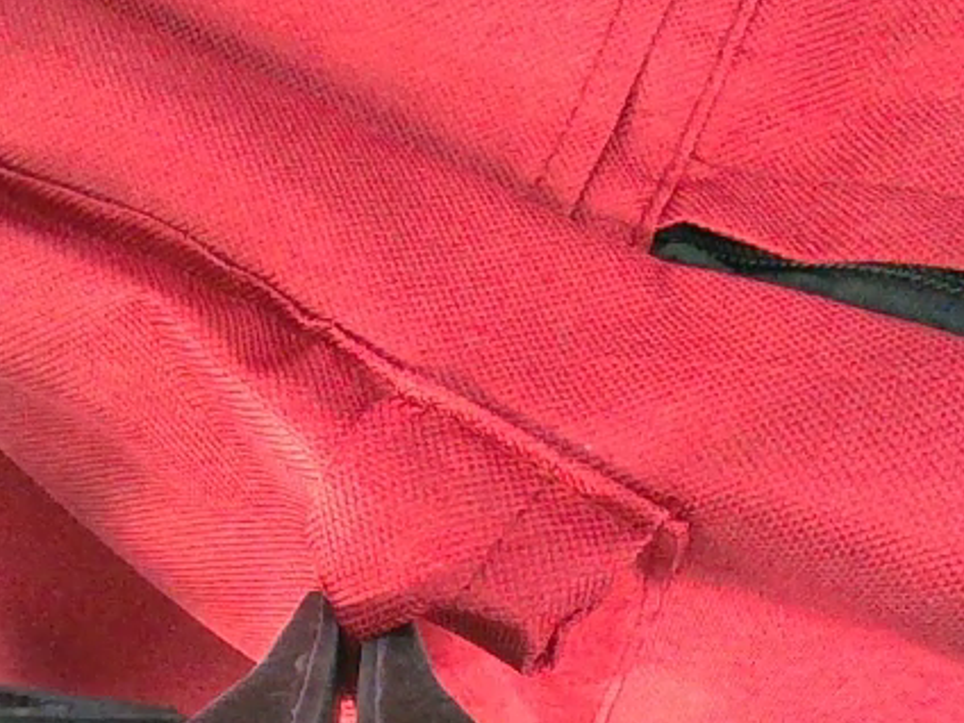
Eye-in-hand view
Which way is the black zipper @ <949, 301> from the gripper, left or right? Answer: Right.
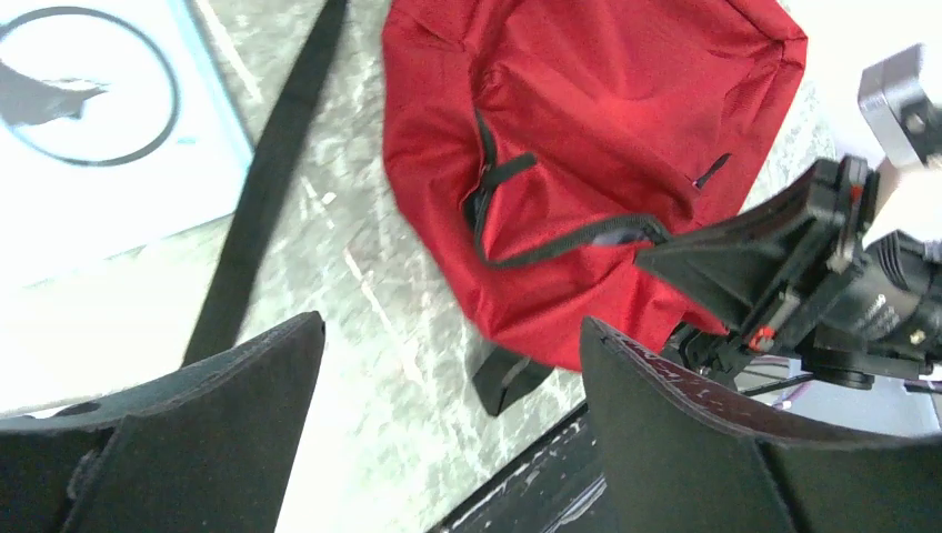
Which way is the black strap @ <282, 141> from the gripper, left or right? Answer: Left.
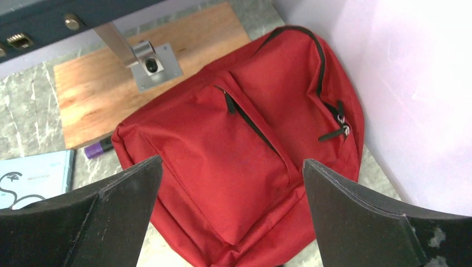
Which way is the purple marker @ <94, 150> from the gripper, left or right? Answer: Left.
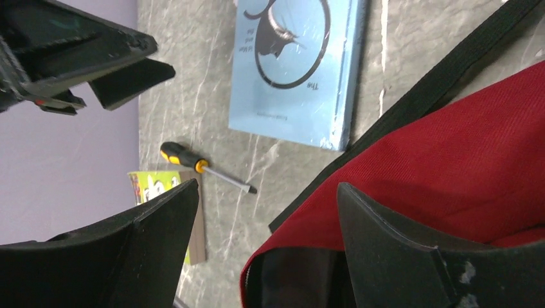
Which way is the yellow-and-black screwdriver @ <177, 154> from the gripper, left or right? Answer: Left.
